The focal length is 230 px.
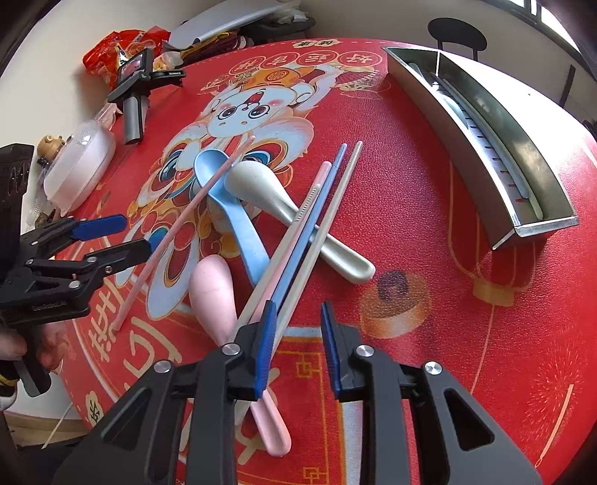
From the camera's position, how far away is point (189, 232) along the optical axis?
190mm

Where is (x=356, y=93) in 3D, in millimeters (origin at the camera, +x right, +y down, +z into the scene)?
(71, -184, 221)

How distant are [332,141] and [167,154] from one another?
222 millimetres

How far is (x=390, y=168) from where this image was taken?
0.552 feet

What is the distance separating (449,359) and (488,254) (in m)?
0.080

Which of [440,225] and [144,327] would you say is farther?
[144,327]

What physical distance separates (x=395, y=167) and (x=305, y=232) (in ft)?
0.318

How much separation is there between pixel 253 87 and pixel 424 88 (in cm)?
24.2

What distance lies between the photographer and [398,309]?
128 millimetres

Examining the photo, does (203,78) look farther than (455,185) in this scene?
Yes

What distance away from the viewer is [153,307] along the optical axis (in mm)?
169

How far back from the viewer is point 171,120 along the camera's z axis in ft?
1.017

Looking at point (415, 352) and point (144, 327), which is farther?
point (144, 327)

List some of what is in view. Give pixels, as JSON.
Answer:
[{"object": "white lidded container", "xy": [78, 164]}, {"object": "steel utensil tray", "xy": [496, 123]}]

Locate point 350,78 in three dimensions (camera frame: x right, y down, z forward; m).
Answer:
(0.072, -0.225, 0.238)

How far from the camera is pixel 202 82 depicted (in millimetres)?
360

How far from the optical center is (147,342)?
15.7 cm

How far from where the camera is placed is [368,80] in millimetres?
230
